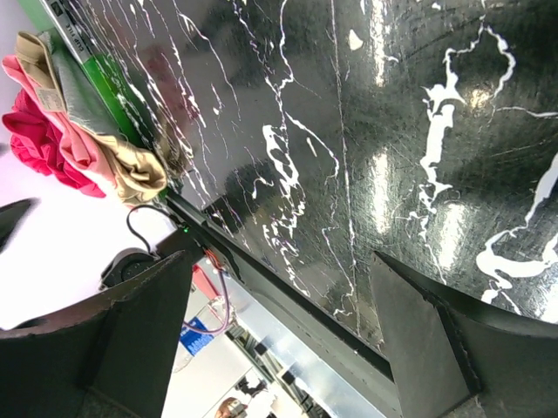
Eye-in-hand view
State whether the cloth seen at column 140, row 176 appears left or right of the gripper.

left

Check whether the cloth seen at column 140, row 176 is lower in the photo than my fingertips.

no

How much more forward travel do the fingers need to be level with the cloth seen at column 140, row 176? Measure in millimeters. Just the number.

259

